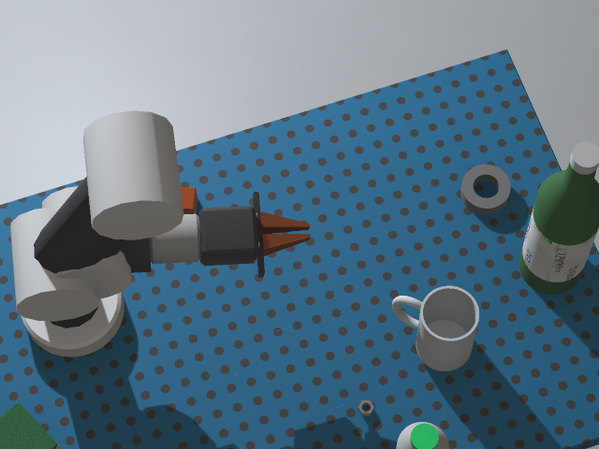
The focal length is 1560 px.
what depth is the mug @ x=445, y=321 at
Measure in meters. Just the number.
1.85
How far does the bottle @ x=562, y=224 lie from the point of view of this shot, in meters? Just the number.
1.69
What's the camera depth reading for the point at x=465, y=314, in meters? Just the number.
1.81
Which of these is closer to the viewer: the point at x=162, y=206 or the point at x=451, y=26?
point at x=162, y=206
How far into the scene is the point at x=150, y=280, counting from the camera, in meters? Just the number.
1.89
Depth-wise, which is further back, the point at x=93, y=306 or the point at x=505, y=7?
point at x=505, y=7
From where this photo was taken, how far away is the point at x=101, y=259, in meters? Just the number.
1.68
